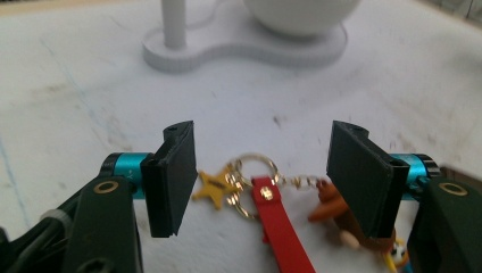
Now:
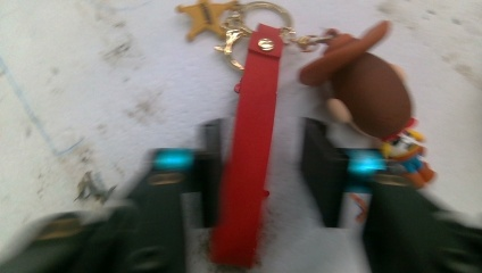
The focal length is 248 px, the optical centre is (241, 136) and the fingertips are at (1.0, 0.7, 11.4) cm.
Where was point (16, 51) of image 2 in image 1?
[29, 165]
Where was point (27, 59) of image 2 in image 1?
[37, 173]
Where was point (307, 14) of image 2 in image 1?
[276, 150]
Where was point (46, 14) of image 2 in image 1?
[64, 133]
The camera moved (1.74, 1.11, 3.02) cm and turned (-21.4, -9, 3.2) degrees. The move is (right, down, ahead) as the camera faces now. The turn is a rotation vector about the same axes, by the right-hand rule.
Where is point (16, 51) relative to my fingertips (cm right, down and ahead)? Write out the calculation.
Match in image 1: (29, 165)
Lens distortion: small
Without the rotation = (29, 165) rotated by (21.4, 9, -3.2) degrees = (85, 83)
Shift in x = 85 - 16 = 69 px
Pixels from centre = 85 - 241 = -156 px
Depth = (focal length · move right - pixels from centre · move ahead) / shift = (248 · 1.74 - (-156) · 3.02) / 69 = (431.52 - (-471.12)) / 69 = 902.64 / 69 = 13.1 cm
Right of the camera = (x - centre x) · depth / focal length = (16 - 241) · 13.1 / 248 = -11.9 cm
Down from the camera = (y - centre y) · depth / focal length = (51 - 136) · 13.1 / 248 = -4.5 cm
From the fingertips = (right, down, depth) - fingertips = (-11.9, -4.5, 13.1) - (1.0, 0.7, 11.4) = (-12.9, -5.2, 1.7) cm
Between the fingers? no
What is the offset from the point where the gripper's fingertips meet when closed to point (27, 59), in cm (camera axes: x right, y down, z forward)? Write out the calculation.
Match in image 1: (37, 173)
Lens distortion: small
Without the rotation = (37, 173) rotated by (21.4, 9, -3.2) degrees = (94, 89)
Shift in x = 94 - 27 = 67 px
Pixels from centre = 94 - 241 = -147 px
Depth = (focal length · move right - pixels from centre · move ahead) / shift = (248 · 1.74 - (-147) · 3.02) / 67 = (431.52 - (-443.94)) / 67 = 875.46 / 67 = 13.1 cm
Right of the camera = (x - centre x) · depth / focal length = (27 - 241) · 13.1 / 248 = -11.3 cm
Down from the camera = (y - centre y) · depth / focal length = (59 - 136) · 13.1 / 248 = -4.1 cm
From the fingertips = (right, down, depth) - fingertips = (-11.3, -4.1, 13.1) - (1.0, 0.7, 11.4) = (-12.3, -4.8, 1.7) cm
Between the fingers? no
